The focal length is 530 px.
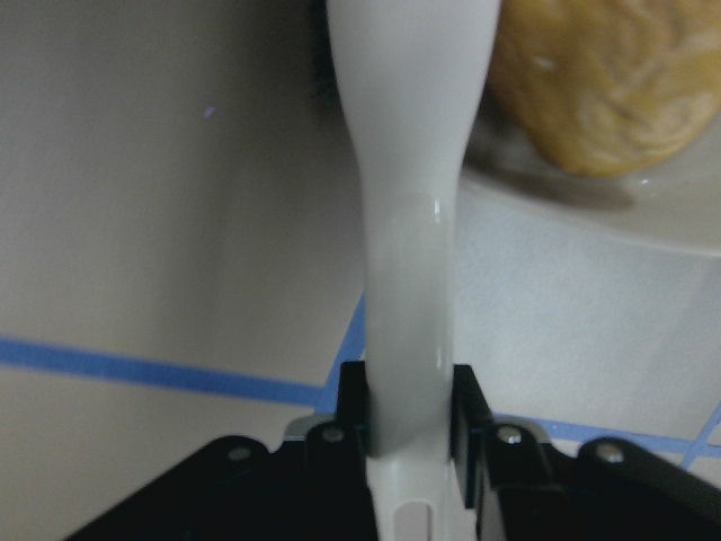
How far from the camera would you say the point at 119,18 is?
14.3 centimetres

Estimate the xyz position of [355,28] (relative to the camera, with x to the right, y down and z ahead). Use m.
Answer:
(-0.003, -0.055, 0.120)

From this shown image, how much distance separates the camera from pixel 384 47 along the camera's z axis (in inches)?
4.68

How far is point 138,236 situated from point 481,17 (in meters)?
0.120

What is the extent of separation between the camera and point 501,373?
240mm

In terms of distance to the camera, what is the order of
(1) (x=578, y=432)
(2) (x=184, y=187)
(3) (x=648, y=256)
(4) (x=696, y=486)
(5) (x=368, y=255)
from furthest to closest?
(1) (x=578, y=432)
(3) (x=648, y=256)
(2) (x=184, y=187)
(5) (x=368, y=255)
(4) (x=696, y=486)

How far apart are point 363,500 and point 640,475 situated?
0.052 meters

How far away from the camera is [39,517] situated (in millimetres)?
197

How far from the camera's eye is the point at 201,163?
0.165 meters

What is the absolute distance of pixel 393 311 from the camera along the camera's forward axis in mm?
134

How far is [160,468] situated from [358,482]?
5.59 inches

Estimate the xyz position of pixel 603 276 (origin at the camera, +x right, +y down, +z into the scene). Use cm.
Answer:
(10.4, 0.3, 23.5)

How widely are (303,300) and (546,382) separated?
0.426 feet

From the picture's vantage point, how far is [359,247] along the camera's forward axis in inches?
7.61

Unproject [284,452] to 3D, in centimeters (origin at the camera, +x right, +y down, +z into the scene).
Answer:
(-1.7, 3.7, 10.7)

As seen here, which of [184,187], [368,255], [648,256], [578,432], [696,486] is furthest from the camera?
[578,432]

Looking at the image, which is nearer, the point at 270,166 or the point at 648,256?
the point at 270,166

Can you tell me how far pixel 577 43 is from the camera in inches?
5.50

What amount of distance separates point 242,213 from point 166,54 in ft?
0.171

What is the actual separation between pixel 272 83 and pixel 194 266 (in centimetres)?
6.5

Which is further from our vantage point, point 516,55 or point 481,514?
point 516,55

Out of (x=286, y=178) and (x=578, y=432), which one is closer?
(x=286, y=178)

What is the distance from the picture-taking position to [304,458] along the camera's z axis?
0.102 m
